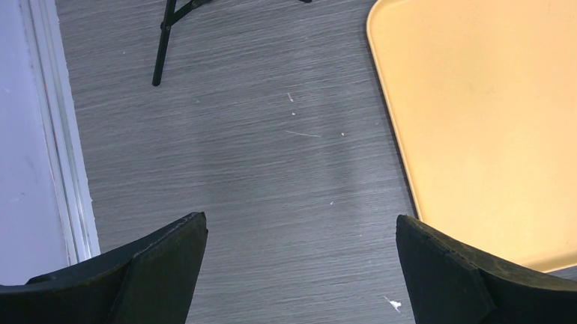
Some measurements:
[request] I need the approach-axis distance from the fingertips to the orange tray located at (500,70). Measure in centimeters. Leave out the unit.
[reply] 20.8
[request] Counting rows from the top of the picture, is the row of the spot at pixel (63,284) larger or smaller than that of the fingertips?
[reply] larger
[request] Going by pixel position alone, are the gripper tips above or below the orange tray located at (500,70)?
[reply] below
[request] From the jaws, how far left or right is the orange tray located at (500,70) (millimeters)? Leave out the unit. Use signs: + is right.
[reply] +197
